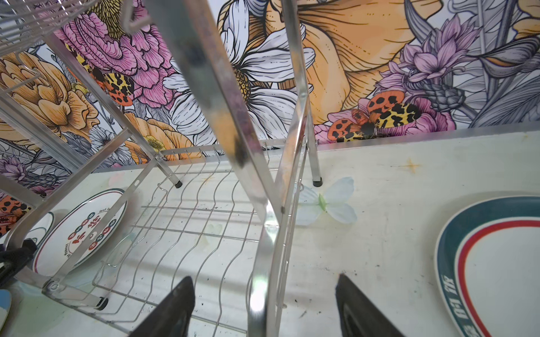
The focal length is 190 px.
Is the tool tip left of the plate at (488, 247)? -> yes
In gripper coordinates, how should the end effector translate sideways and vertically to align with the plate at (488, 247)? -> right: 233mm and down: 62mm
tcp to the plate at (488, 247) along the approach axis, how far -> 85mm
